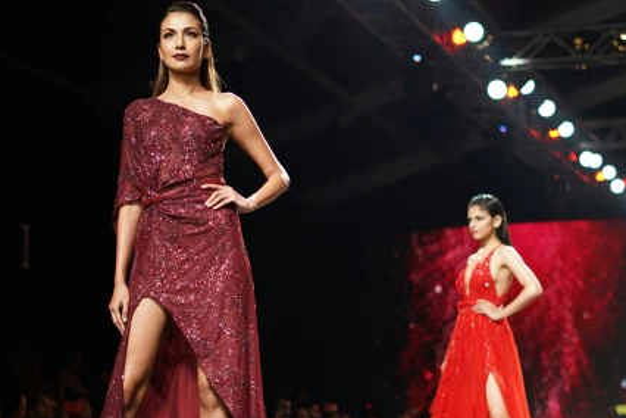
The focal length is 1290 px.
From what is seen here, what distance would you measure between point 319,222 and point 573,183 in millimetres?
2885

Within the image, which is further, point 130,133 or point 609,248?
point 609,248

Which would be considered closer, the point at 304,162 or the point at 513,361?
the point at 513,361

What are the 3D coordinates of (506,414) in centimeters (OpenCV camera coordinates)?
(79, 83, 519)

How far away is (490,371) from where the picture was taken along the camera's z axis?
5.27 m

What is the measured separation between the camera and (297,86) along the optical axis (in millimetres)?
11278

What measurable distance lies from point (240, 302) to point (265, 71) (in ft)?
25.3

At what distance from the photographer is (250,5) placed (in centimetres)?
926

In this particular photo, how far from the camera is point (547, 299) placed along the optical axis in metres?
14.2

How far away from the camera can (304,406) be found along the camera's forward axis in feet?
33.8

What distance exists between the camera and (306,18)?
9.67 metres

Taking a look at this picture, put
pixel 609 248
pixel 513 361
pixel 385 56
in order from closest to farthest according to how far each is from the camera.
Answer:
pixel 513 361 < pixel 385 56 < pixel 609 248

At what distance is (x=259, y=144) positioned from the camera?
3.28 metres

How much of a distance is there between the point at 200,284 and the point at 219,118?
420 millimetres

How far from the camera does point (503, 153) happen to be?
40.3ft

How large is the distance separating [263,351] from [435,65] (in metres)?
4.19

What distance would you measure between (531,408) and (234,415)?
11.4 meters

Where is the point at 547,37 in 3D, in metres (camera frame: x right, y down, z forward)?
(1.87, -1.37, 10.33)

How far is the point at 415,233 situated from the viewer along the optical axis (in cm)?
1462

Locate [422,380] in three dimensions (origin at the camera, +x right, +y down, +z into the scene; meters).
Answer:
(1.24, 1.93, 14.49)

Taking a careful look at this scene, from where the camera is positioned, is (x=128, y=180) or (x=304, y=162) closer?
(x=128, y=180)

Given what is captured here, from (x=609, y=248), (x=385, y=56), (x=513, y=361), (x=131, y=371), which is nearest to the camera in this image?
(x=131, y=371)

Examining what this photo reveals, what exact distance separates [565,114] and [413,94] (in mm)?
2241
